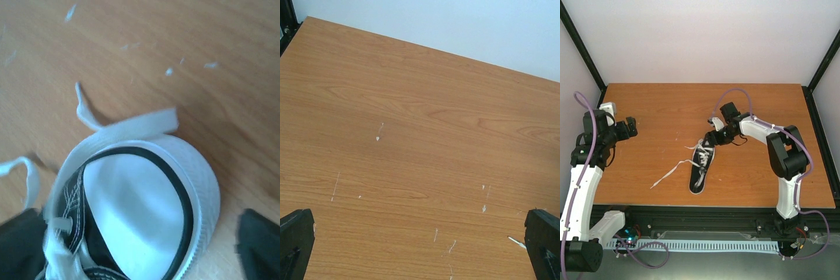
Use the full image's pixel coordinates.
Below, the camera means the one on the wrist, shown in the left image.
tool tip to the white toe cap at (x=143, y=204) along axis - 0.7 cm
